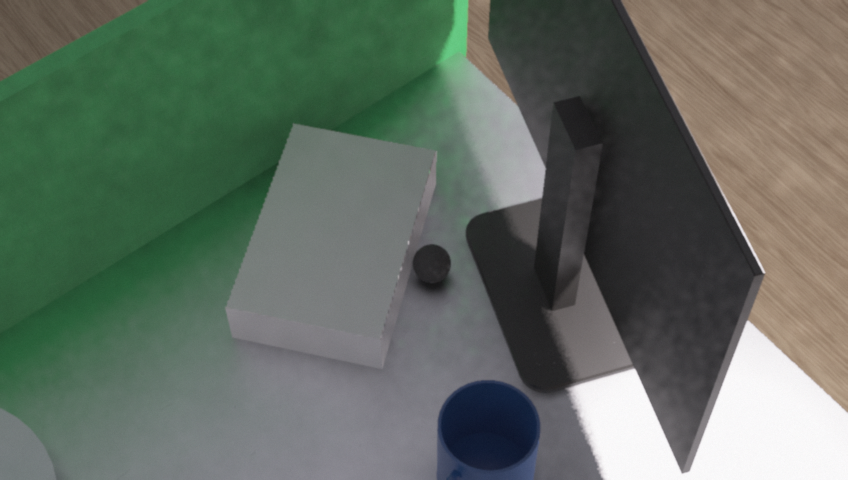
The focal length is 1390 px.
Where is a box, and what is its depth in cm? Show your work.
Location: (333, 246)
Endpoints: (299, 351), (362, 137)
Size in the image = sqrt((362 - 299)^2 + (351 - 137)^2) = 223 px
Actual size ≈ 24.2 cm
Distance from the camera = focal length * actual size / size in the image = 1390 * 24.2 / 223 = 150.8 cm
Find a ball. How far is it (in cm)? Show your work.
Location: (431, 263)
Endpoints: (418, 250), (444, 276)
Size in the image = sqrt((444 - 418)^2 + (276 - 250)^2) = 37 px
Actual size ≈ 3.8 cm
Distance from the camera = focal length * actual size / size in the image = 1390 * 3.8 / 37 = 142.8 cm
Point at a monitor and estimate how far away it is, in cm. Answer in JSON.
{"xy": [615, 217], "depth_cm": 121.4}
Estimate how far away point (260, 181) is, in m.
1.516
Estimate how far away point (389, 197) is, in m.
1.430
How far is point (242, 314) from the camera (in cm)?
136.1
